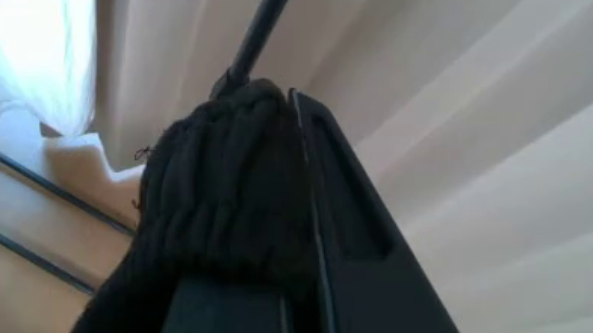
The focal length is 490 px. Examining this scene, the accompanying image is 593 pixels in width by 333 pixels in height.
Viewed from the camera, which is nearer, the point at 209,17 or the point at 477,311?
the point at 209,17

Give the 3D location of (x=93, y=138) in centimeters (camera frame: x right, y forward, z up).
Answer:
(-54.5, 125.8, 7.4)

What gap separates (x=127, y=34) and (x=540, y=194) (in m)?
0.66

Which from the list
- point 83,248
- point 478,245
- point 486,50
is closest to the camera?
point 486,50

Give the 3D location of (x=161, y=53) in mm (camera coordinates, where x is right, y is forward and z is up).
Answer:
(-241, 838, 200)

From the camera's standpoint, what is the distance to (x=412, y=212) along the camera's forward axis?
2.884ft

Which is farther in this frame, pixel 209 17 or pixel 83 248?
pixel 83 248

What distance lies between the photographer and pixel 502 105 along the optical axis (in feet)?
2.11

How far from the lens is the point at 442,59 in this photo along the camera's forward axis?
0.61 metres

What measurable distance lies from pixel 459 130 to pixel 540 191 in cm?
14.8

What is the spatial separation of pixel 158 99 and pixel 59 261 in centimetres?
45.4

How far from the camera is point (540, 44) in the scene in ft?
1.84

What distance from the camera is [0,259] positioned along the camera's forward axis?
3.475ft

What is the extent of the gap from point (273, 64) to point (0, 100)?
1.542 ft

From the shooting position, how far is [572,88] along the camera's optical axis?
58.2 cm

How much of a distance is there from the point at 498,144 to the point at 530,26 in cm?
19.0

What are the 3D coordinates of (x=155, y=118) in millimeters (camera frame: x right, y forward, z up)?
(-311, 1044, 104)

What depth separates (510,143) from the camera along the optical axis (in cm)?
67.5

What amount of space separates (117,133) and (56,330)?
0.45 meters

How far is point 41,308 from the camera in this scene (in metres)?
1.05

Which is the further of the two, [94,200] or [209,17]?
[94,200]

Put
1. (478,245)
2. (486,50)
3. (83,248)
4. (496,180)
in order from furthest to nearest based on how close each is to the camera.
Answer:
(83,248) > (478,245) > (496,180) > (486,50)

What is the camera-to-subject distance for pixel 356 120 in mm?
759
